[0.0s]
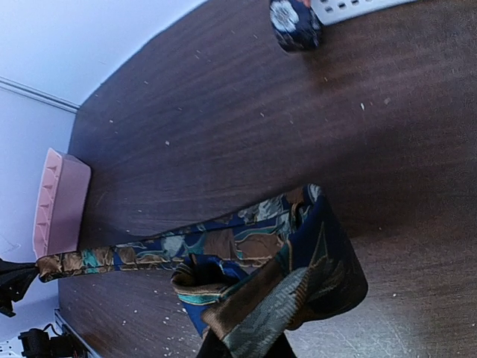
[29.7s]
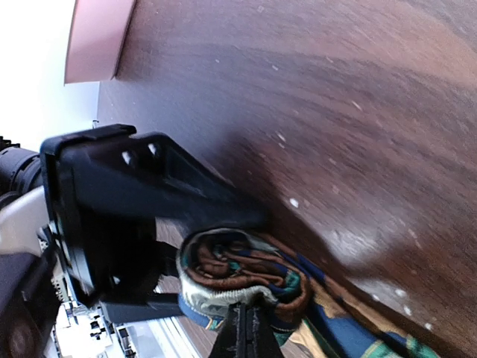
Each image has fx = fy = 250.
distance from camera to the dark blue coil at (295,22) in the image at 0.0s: 180 millimeters
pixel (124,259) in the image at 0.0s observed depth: 332 millimeters
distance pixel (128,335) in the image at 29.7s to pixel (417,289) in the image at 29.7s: 794 millimeters
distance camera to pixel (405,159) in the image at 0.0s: 175 millimeters
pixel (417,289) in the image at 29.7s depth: 62 millimeters
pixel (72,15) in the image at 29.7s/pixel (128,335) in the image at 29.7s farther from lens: Pixel (128,335) in the image at 29.7s
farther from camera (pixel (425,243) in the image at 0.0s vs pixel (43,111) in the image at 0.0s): Pixel (43,111) in the image at 0.0s
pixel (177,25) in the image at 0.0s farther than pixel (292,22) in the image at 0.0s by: 257 millimeters
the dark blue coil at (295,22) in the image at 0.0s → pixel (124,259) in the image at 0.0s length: 363 millimeters
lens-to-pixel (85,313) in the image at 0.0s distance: 453 millimeters
